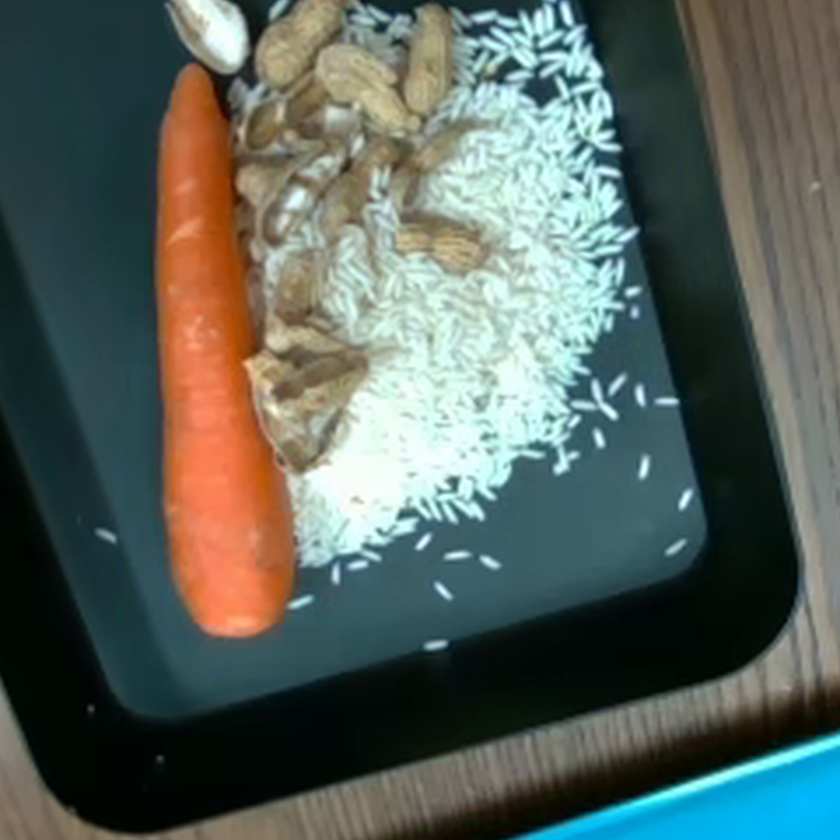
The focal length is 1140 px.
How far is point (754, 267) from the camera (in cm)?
28.4
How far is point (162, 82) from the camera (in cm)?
27.2
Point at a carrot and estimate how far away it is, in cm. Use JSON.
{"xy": [225, 502], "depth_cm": 26.8}
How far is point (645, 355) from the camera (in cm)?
28.7
